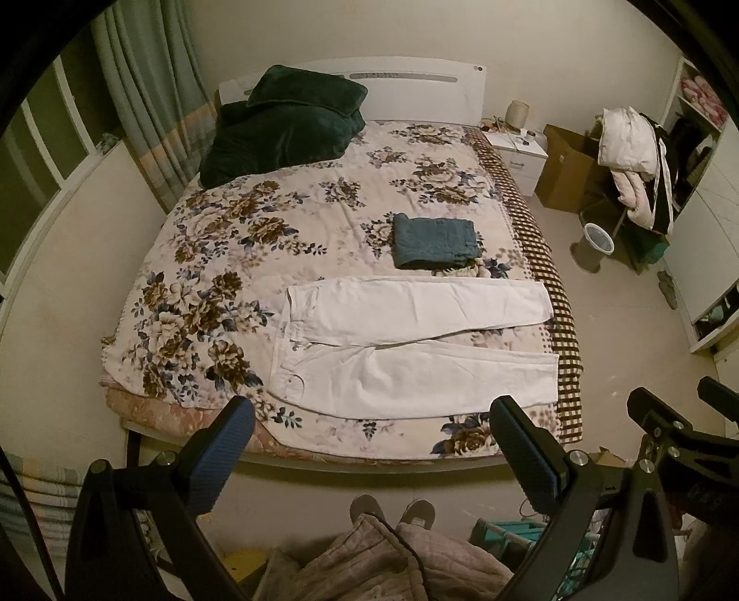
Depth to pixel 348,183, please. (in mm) 1144 mm
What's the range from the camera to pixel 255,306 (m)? 0.841 m
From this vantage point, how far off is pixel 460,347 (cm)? 75.3 cm
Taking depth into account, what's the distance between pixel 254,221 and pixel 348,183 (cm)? 43.8 cm
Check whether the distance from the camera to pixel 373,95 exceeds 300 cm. no
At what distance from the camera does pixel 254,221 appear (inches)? 41.0 in
